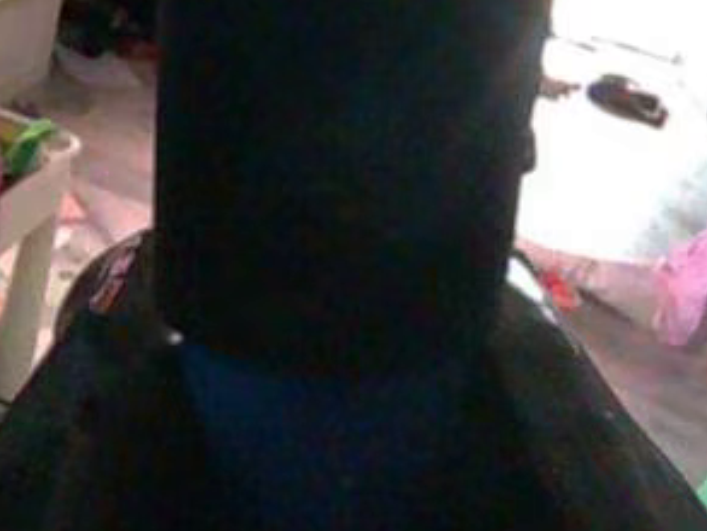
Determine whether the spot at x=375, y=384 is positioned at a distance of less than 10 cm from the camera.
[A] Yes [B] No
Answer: A
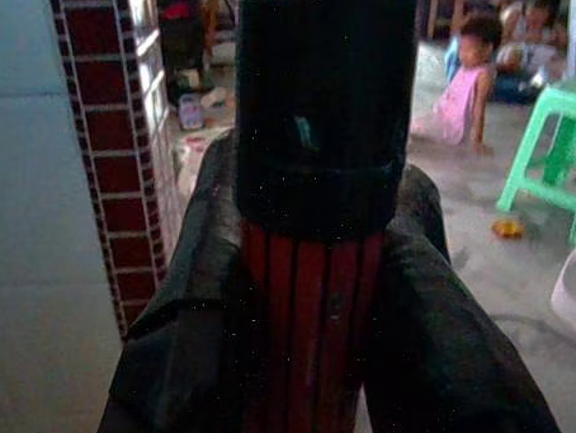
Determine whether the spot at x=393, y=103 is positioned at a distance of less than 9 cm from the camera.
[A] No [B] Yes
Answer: B
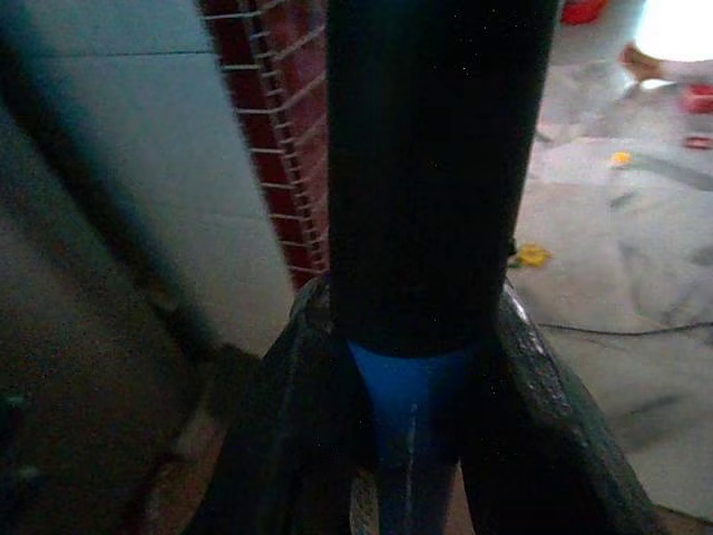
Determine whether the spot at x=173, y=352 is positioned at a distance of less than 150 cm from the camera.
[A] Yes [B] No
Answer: A
